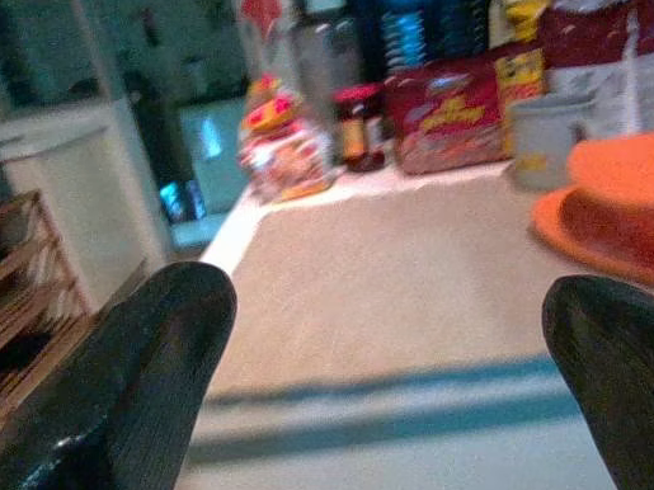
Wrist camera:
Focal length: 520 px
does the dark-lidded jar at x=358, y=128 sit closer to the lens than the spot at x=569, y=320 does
no
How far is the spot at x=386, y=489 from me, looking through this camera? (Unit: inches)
13.9 in
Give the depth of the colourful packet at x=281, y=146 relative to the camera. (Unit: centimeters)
60.6 cm
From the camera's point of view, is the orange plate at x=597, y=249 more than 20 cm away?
yes
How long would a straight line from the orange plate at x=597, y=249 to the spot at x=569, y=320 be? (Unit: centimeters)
28.8 cm
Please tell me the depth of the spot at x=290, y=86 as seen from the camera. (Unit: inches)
24.2 in
